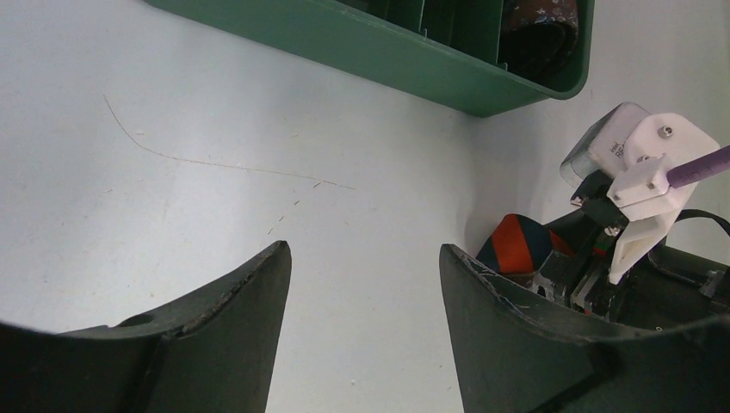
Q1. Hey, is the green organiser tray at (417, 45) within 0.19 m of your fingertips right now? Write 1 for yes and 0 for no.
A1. 1

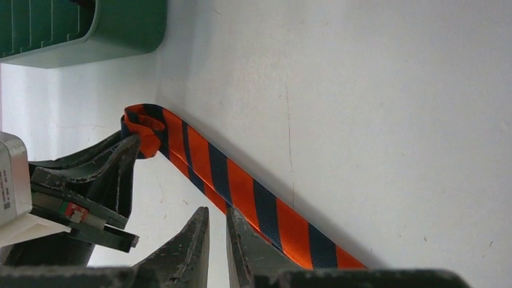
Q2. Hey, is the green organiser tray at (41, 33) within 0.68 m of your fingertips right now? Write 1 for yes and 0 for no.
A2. 1

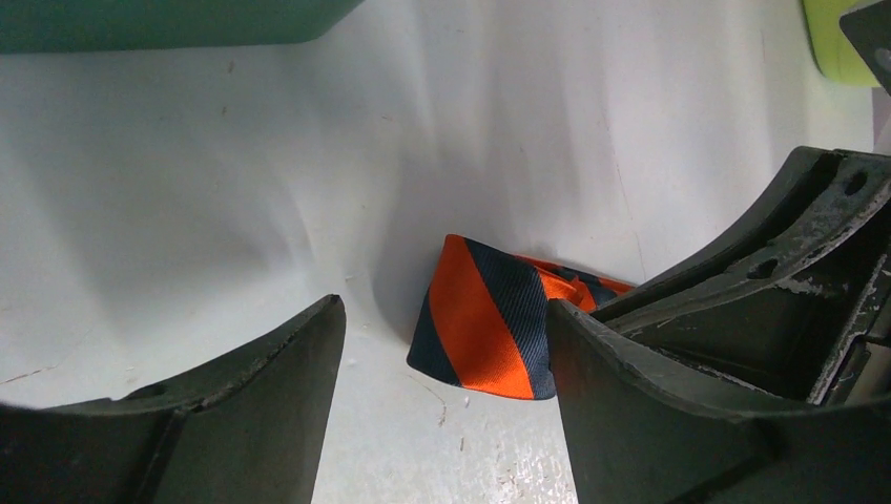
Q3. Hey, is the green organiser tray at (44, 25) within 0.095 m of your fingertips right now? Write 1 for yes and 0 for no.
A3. 0

